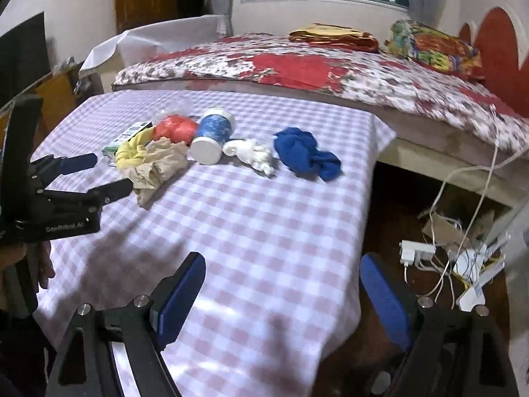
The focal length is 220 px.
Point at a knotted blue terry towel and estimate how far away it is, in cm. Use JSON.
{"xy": [294, 145], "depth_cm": 31.5}
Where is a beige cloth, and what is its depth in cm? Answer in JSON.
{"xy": [165, 157], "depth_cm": 31.3}
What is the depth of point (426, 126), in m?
0.50
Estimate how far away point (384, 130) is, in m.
0.53
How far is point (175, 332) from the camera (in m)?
0.07
